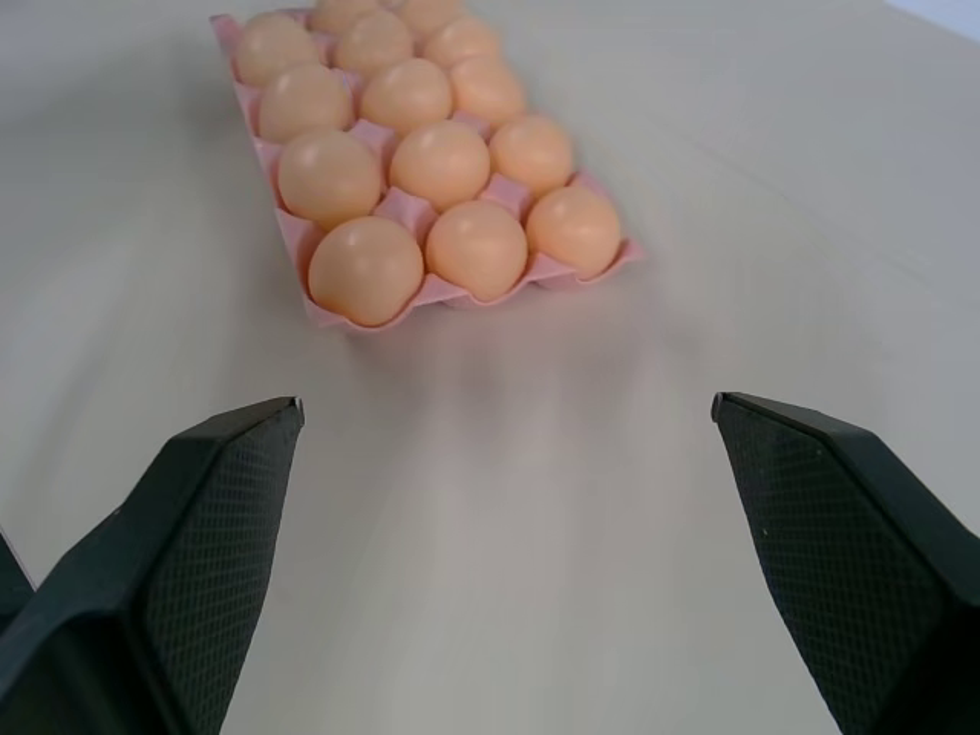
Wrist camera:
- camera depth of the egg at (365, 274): 20.0 centimeters
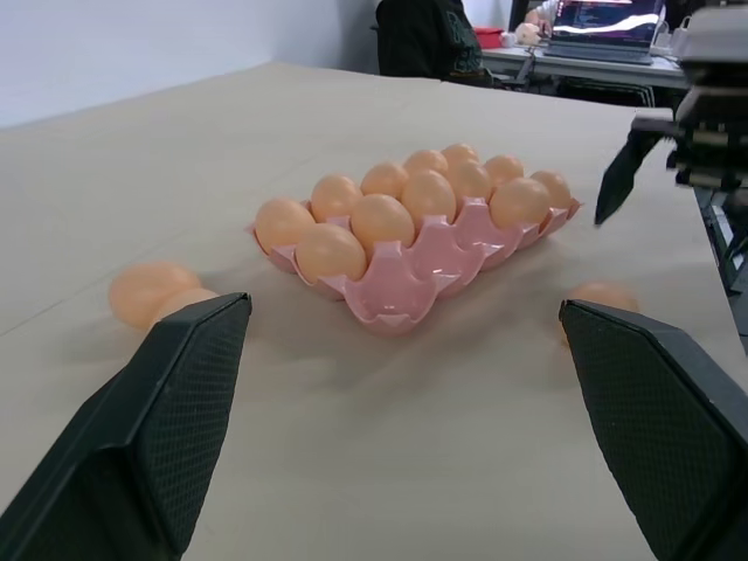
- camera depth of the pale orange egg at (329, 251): 25.4 centimeters
